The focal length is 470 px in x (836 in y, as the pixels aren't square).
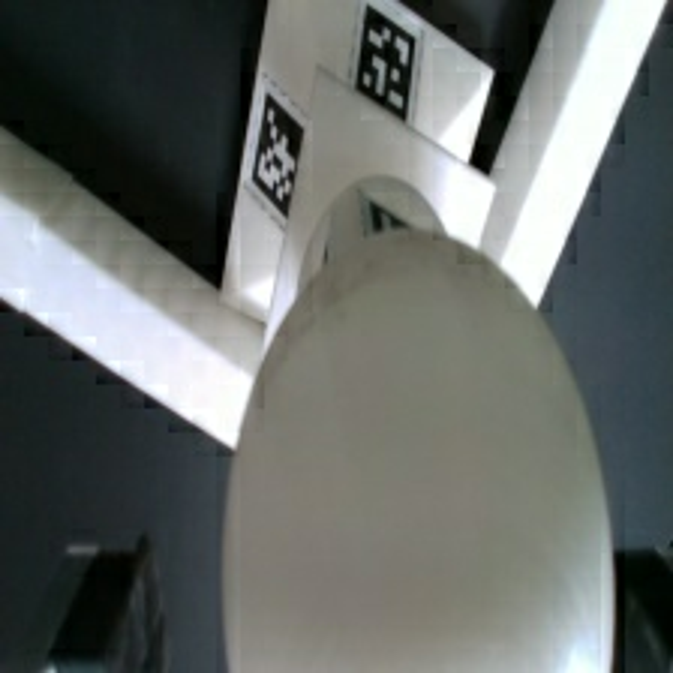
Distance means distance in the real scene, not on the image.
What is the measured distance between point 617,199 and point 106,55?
21.5 centimetres

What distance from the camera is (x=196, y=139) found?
18.8 cm

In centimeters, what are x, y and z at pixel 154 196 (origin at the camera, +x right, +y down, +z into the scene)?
(-7.5, -3.0, 19.1)

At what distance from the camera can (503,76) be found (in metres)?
0.194

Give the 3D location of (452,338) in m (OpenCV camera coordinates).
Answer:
(0.016, 0.001, 0.069)

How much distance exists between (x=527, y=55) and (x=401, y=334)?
0.154 metres

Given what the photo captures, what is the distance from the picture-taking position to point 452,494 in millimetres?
67

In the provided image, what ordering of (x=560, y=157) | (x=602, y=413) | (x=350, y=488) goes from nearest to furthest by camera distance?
(x=350, y=488) → (x=560, y=157) → (x=602, y=413)

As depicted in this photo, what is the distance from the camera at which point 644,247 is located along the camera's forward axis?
0.221 m

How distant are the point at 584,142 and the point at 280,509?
0.154 meters

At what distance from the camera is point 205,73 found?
0.596ft

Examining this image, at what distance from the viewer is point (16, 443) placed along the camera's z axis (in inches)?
8.35

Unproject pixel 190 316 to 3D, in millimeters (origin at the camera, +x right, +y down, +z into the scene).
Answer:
(-57, -3, 181)

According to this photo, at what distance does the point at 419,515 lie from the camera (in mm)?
66

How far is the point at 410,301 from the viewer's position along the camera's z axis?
0.069 meters

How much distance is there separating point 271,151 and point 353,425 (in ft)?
0.421

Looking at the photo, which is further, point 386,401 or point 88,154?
point 88,154

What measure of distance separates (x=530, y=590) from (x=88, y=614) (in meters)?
0.069

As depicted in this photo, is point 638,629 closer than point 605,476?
Yes

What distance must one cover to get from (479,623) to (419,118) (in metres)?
0.135

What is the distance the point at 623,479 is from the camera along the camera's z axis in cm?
25.5

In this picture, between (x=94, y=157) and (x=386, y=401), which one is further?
(x=94, y=157)

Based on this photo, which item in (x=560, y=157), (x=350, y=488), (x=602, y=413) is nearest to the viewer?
(x=350, y=488)
